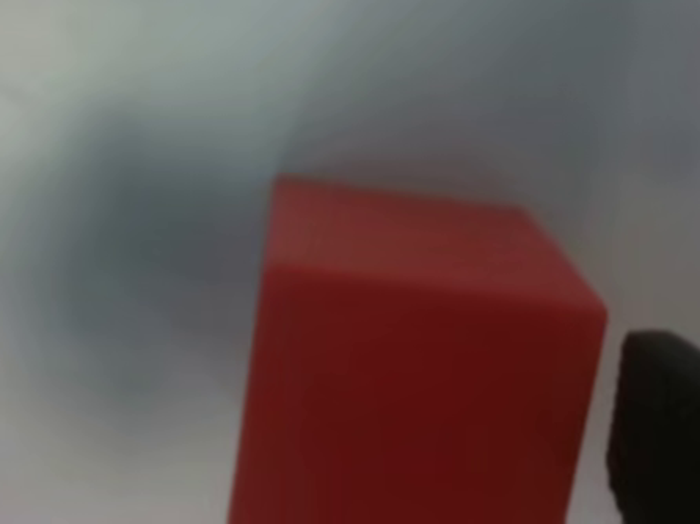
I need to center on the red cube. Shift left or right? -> Right.
